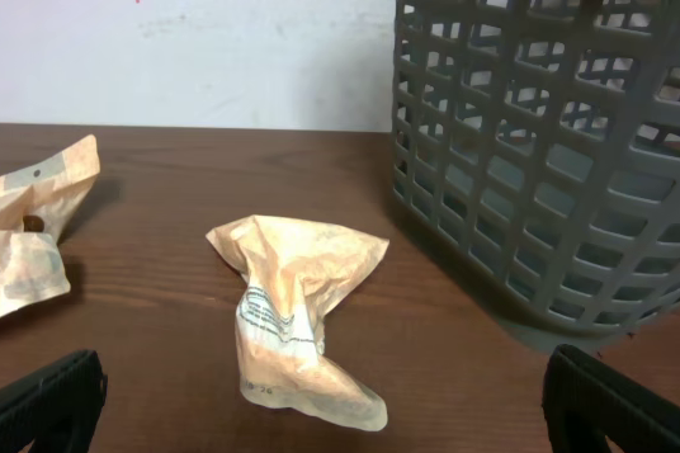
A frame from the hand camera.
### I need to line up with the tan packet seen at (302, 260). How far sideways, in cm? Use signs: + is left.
-0.3

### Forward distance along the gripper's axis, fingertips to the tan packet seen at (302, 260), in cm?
18.6

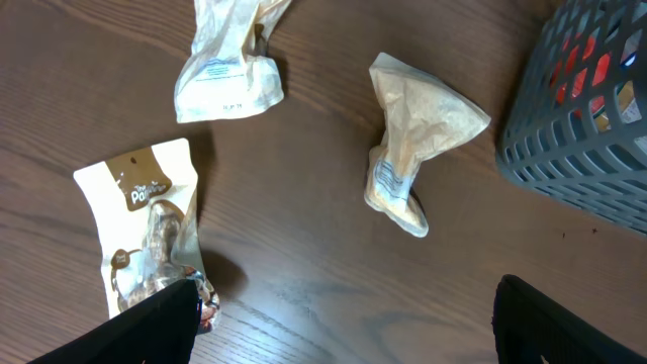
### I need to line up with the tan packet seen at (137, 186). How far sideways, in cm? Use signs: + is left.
21.7

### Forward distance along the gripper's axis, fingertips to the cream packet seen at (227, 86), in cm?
30.0

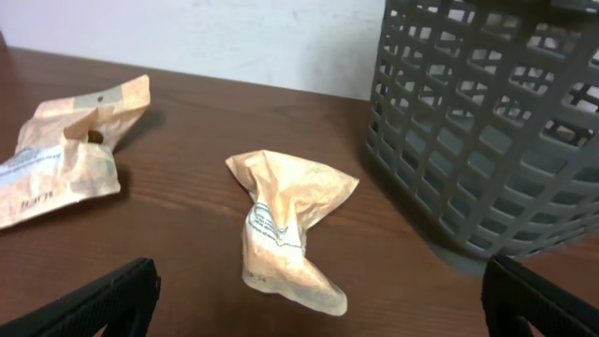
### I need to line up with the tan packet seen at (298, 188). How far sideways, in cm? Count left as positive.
0.3

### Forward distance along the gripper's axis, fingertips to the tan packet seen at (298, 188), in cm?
18.9

